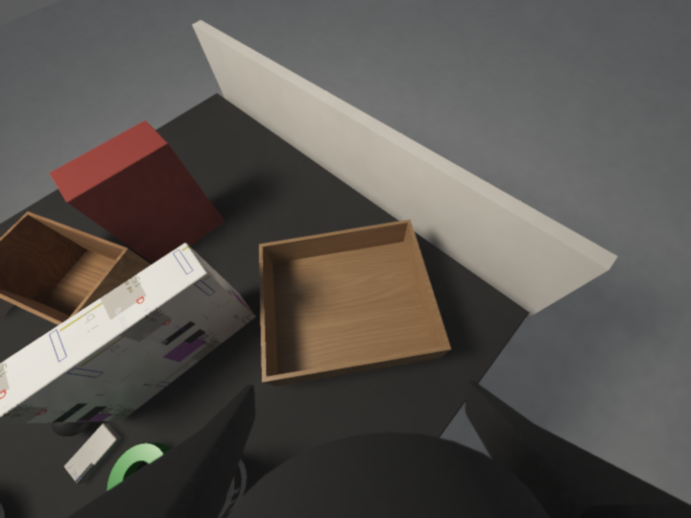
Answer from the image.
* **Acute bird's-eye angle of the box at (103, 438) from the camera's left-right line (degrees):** 55
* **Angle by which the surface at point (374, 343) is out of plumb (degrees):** 90
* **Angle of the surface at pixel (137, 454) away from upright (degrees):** 90
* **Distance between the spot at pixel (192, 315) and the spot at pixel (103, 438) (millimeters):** 198
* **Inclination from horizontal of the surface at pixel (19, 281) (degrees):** 90
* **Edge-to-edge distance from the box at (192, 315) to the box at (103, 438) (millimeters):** 12
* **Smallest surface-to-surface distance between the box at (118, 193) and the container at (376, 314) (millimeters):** 118
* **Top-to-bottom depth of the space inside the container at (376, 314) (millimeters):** 52
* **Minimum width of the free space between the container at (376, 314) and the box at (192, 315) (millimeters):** 24
